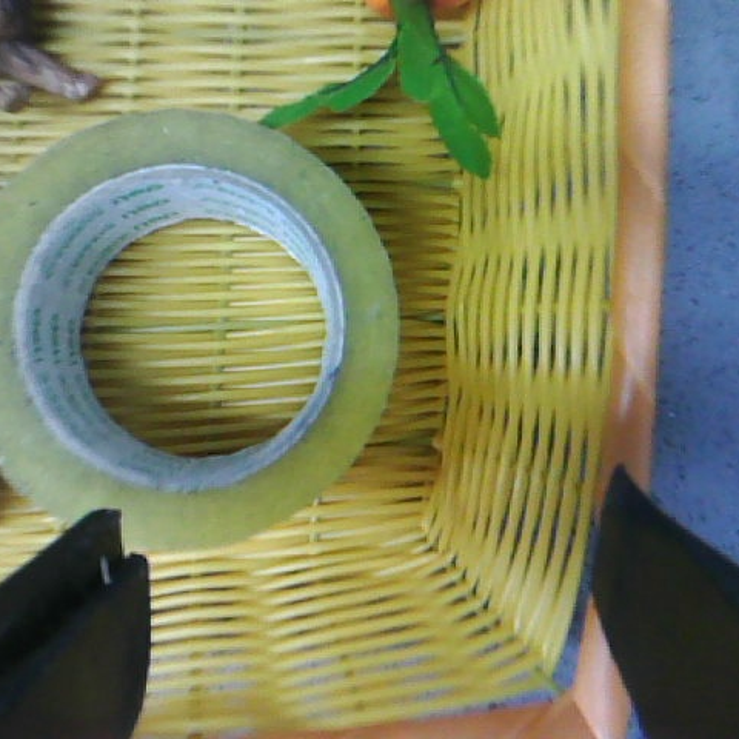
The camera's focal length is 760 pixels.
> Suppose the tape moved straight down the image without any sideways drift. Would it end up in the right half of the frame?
no
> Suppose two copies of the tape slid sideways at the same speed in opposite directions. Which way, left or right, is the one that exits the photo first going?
left
